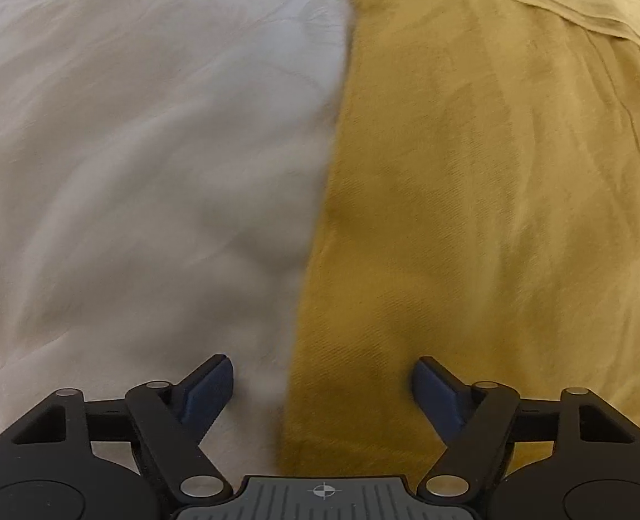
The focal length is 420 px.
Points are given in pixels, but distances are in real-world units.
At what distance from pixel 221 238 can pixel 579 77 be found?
24.7cm

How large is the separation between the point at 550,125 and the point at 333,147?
126mm

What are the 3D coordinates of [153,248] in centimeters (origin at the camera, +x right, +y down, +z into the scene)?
(-6.7, -0.5, 15.8)

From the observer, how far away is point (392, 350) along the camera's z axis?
15.6 cm

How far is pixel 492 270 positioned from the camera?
17.0cm

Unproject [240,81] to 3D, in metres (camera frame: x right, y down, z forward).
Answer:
(-0.038, -0.087, 0.185)

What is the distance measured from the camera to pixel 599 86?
0.22m

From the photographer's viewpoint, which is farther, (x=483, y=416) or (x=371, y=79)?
(x=371, y=79)

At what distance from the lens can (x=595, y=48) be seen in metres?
0.24

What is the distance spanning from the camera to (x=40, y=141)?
163 mm

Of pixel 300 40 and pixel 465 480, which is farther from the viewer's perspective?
pixel 300 40

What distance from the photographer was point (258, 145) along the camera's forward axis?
176 millimetres

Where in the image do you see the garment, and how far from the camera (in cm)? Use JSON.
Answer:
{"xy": [523, 210], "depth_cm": 18.1}

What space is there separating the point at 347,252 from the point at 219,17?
5.90 inches

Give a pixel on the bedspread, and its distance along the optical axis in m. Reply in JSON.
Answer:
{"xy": [94, 165], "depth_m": 0.164}

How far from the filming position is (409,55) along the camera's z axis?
0.640 feet

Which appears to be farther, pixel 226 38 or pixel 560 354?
pixel 226 38

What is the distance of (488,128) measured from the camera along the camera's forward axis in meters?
0.19

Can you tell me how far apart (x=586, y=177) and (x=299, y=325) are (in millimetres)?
173
